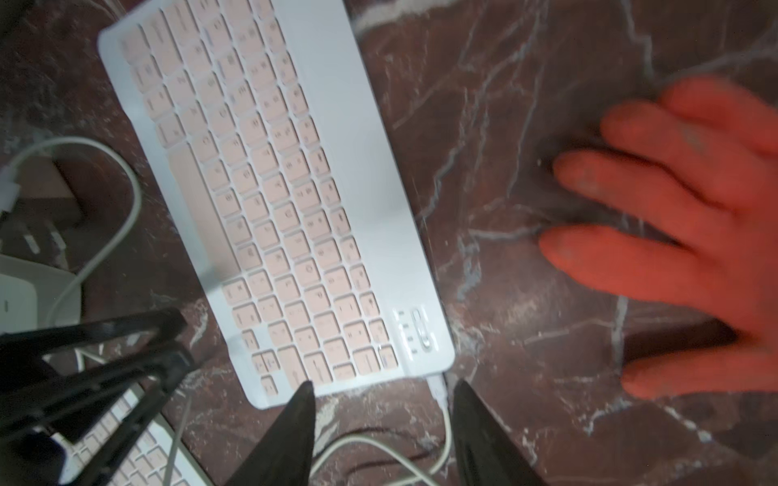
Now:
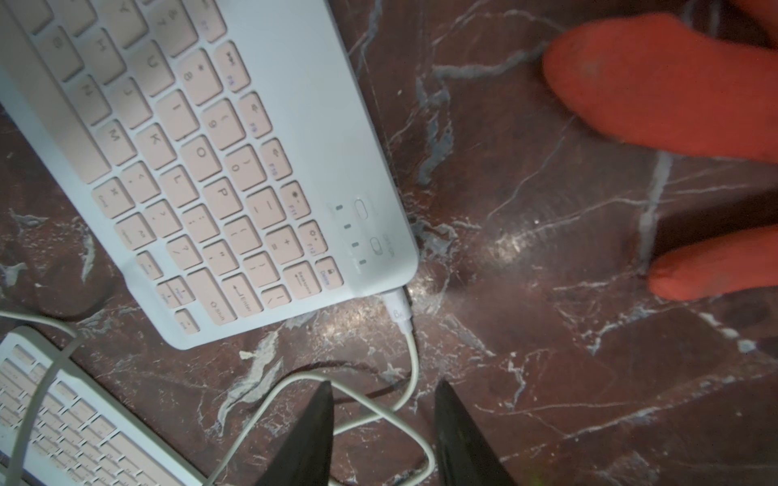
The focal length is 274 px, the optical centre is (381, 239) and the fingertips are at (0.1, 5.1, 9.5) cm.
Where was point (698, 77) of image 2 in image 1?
[632, 261]
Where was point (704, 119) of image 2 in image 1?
[639, 282]
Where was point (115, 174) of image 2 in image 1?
[242, 276]
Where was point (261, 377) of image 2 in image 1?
[318, 437]
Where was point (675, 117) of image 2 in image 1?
[622, 280]
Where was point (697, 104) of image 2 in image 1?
[634, 274]
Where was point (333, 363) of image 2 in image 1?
[381, 428]
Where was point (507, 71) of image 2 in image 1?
[516, 237]
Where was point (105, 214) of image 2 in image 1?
[228, 302]
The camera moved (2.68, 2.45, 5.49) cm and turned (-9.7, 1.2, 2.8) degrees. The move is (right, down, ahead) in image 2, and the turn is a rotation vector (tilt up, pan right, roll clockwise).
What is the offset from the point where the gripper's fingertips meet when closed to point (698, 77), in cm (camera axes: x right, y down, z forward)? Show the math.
Match in image 1: (632, 261)
Lens distortion: small, but non-square pixels can throw off triangulation
Estimated depth ≈ 7.6 cm
Right of the camera ≈ 8.9 cm
Down from the camera ≈ -4.2 cm
Offset = (right, down, depth) - fingertips = (8.9, -4.2, 7.6) - (0.1, 5.1, 9.5) = (8.8, -9.3, -1.9) cm
Between the fingers? no
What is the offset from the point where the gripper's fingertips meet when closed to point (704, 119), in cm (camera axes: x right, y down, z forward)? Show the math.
Match in image 1: (639, 282)
Lens distortion: small, but non-square pixels can throw off triangulation
Estimated depth ≈ 8.1 cm
Right of the camera ≈ 9.6 cm
Down from the camera ≈ -3.3 cm
Offset = (right, down, depth) - fingertips = (9.6, -3.3, 8.1) - (0.1, 5.1, 9.5) = (9.5, -8.4, -1.4) cm
Between the fingers? no
